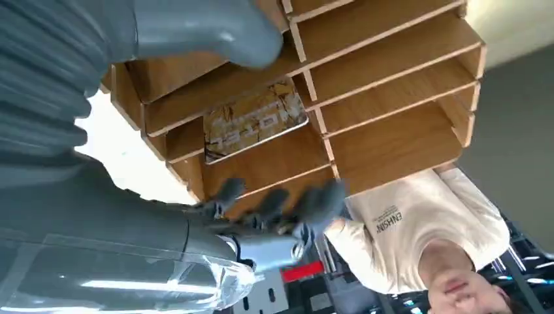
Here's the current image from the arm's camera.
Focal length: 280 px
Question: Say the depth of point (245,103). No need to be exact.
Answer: 15 cm

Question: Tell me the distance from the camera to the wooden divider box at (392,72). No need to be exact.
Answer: 16 cm

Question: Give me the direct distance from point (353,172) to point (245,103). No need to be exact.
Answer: 11 cm

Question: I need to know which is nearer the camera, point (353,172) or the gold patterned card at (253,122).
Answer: the gold patterned card at (253,122)

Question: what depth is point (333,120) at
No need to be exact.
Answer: 19 cm

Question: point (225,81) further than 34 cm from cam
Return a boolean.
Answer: false

